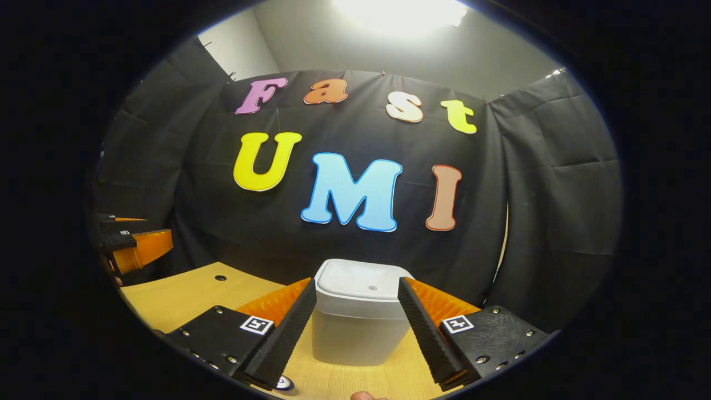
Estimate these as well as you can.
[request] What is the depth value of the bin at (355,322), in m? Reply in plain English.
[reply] The bin at (355,322) is at a depth of 0.215 metres.
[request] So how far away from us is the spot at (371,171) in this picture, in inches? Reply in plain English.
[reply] From where the picture was taken, the spot at (371,171) is about 24.1 inches away.
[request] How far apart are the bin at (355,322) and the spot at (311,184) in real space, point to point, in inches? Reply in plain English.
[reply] The actual distance between the bin at (355,322) and the spot at (311,184) is close to 20.7 inches.
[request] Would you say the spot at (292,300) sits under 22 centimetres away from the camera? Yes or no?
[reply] yes
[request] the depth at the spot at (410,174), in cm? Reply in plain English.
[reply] The camera sees the spot at (410,174) at a depth of 62.7 centimetres.
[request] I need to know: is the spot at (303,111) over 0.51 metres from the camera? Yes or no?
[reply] yes
